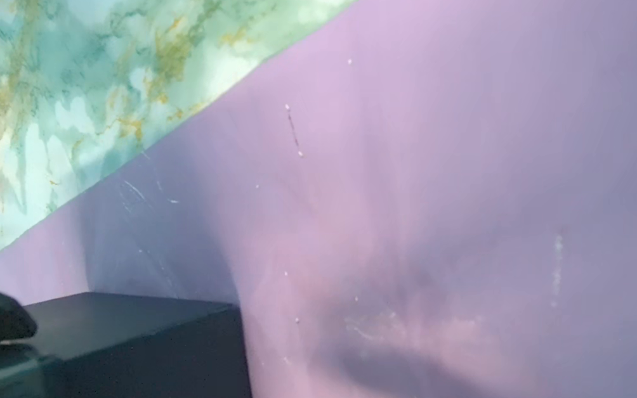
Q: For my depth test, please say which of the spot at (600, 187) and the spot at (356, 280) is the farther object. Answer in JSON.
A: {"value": "spot at (356, 280)"}
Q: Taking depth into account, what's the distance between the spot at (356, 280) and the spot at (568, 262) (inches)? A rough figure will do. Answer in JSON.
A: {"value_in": 2}
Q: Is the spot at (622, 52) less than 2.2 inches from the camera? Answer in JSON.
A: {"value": false}
